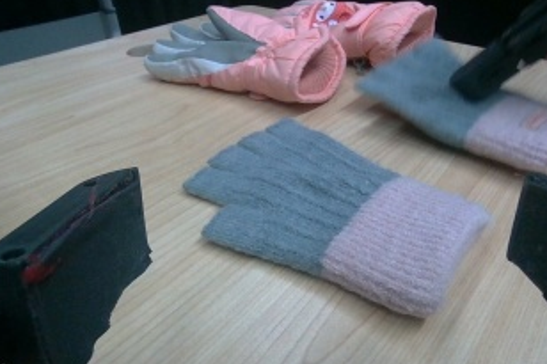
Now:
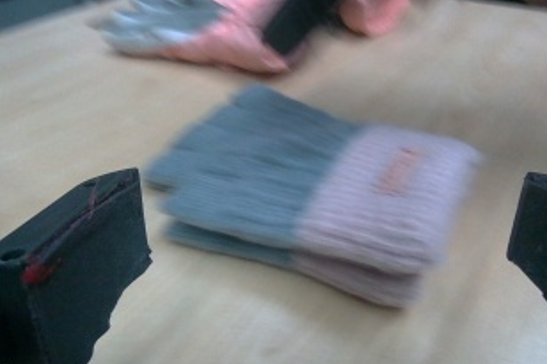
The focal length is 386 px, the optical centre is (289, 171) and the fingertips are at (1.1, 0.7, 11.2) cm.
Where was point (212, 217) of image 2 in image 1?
[244, 236]
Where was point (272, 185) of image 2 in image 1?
[301, 216]
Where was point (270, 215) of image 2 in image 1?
[298, 245]
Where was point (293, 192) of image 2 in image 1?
[321, 226]
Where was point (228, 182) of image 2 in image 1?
[259, 205]
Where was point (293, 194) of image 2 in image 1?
[321, 228]
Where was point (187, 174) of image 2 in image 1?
[221, 192]
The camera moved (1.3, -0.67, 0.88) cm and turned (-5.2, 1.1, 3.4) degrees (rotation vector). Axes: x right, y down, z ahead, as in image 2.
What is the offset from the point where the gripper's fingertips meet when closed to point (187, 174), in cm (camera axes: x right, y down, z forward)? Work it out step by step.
In image 1: (221, 192)
Lens distortion: small
Without the rotation = (221, 192) rotated by (5.2, -1.1, -3.4) degrees = (214, 161)
Disparity in x = 214 - 187 = 27 px
Pixels from centre = 214 - 289 = -75 px
Depth = (focal length * move right - pixels from centre * move ahead) / disparity = (386 * 1.3 - (-75) * 0.88) / 27 = (501.8 - (-66)) / 27 = 567.8 / 27 = 21.0 cm
Right of the camera = (x - centre x) * depth / focal length = (187 - 289) * 21.0 / 386 = -5.5 cm
Down from the camera = (y - centre y) * depth / focal length = (174 - 171) * 21.0 / 386 = 0.2 cm
Offset = (right, down, depth) - fingertips = (-5.5, 0.2, 21.0) - (1.1, 0.7, 11.2) = (-6.6, -0.5, 9.8) cm
If I closed now, would that point be between the fingertips? no
